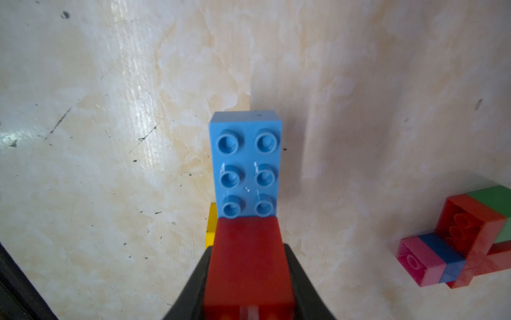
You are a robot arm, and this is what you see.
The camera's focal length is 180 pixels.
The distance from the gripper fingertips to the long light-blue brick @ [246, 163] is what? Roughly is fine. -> 5 centimetres
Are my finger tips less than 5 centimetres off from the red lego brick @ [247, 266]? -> yes
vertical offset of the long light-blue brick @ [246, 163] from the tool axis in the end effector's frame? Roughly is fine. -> 5 centimetres up
